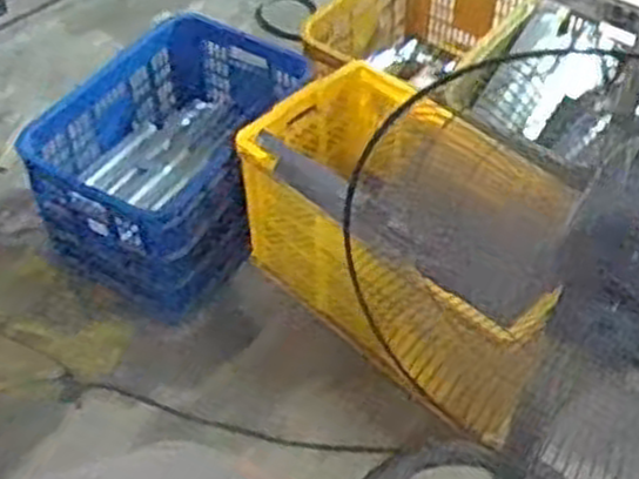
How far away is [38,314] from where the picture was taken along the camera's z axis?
1.84 metres

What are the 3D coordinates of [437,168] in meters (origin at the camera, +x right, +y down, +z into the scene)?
(0.243, -0.146, 1.888)

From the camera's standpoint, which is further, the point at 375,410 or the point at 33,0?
the point at 33,0

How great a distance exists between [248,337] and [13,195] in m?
0.64

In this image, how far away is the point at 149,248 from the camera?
5.883 feet

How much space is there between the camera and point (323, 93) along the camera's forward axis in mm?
1847

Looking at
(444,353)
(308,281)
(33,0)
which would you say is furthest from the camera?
(33,0)

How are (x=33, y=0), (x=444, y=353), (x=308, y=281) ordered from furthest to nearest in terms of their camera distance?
(x=33, y=0) → (x=308, y=281) → (x=444, y=353)

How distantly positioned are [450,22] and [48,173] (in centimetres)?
106.1

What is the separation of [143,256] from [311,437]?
463mm

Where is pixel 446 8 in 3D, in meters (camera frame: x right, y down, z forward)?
(0.324, -0.587, 2.321)

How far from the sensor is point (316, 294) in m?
1.86

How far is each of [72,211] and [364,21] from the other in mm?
835

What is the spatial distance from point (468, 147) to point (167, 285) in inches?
25.95

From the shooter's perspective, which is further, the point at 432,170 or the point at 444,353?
the point at 432,170

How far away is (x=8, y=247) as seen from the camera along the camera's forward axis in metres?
1.91

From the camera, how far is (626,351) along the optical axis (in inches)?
69.12

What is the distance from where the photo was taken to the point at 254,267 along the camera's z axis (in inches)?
73.00

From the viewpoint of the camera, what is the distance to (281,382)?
188.4cm

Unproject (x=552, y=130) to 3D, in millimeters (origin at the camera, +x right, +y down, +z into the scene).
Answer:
(480, -223, 1873)

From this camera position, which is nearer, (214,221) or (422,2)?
(214,221)

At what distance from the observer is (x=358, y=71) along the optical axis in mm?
1877

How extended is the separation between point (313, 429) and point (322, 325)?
0.22 metres
